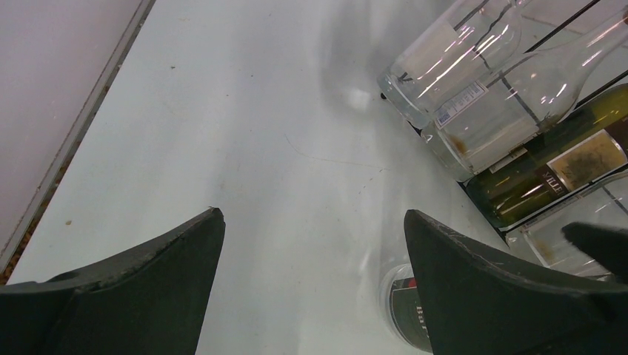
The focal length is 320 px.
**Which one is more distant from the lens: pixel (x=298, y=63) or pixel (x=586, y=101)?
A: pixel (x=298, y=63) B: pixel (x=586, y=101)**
A: pixel (x=298, y=63)

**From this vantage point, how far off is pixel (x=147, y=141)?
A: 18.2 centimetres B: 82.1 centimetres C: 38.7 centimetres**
C: 38.7 centimetres

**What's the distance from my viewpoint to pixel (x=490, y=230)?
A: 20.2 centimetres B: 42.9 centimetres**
B: 42.9 centimetres

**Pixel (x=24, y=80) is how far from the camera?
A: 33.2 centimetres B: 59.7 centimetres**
A: 33.2 centimetres

